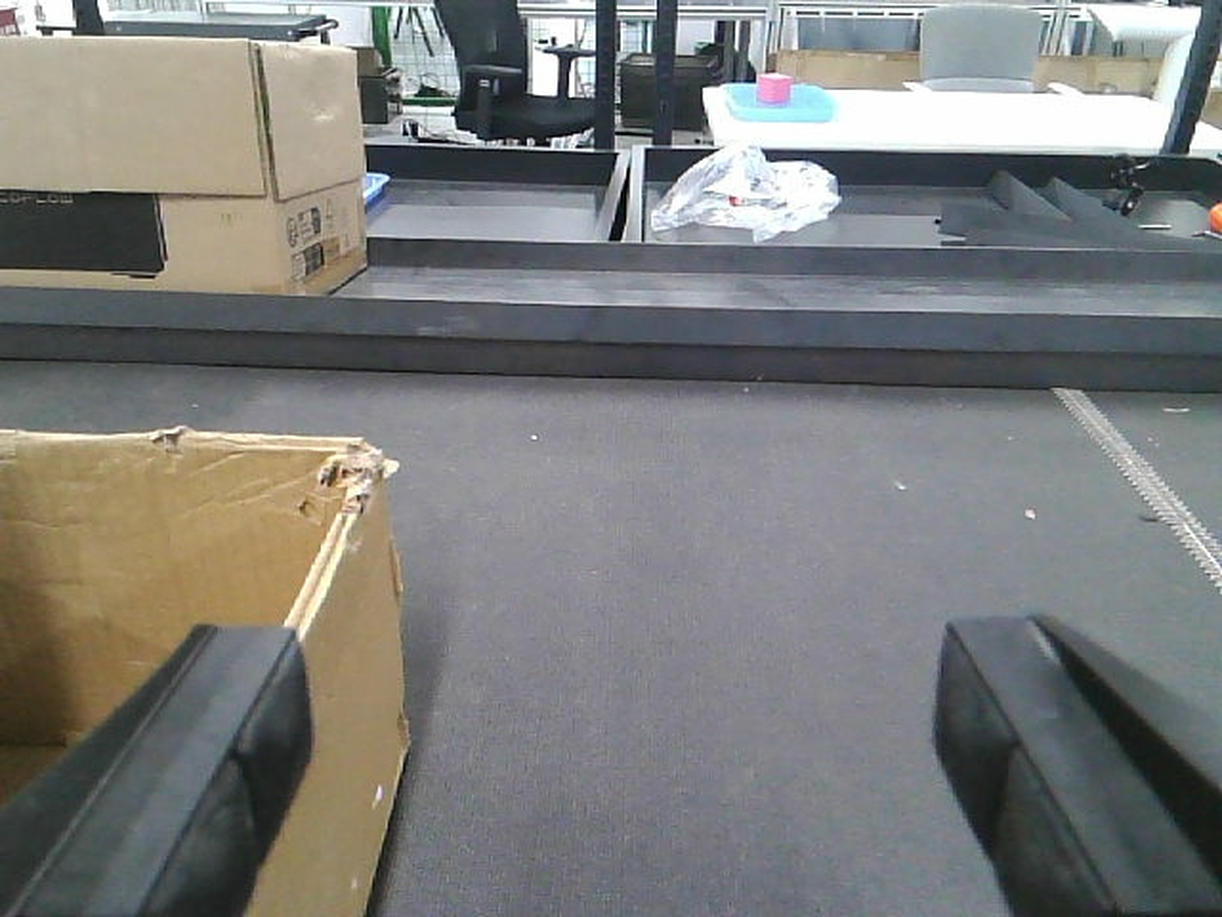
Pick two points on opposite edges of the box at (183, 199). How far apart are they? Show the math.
True span ≈ 22.8 cm
Opposite edges: (183, 39), (183, 289)
Apparent span = 289 - 39 = 250 px
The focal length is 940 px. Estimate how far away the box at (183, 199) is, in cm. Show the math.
Depth = focal length * true span / apparent span = 940 * 22.8 / 250 = 85.7 cm
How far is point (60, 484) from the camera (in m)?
0.437
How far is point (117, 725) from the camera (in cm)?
8.7
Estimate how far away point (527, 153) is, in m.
1.717
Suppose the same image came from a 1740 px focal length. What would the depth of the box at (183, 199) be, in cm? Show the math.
Depth = focal length * true span / apparent span = 1740 * 22.8 / 250 = 158.7 cm
